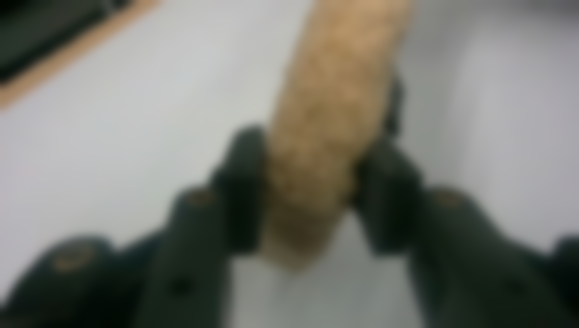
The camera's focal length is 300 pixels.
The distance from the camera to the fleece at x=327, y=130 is 9.7 cm.
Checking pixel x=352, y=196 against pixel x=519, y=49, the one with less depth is pixel x=352, y=196.
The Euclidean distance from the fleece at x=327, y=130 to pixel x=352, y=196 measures 2.5 cm.
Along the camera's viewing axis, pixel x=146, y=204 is 21.0 cm out.
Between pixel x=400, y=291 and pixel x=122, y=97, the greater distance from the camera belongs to pixel x=122, y=97.
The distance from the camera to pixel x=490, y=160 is 19.4 cm.
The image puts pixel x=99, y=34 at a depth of 40.4 cm.
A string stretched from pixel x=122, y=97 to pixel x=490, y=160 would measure 33.1 cm.
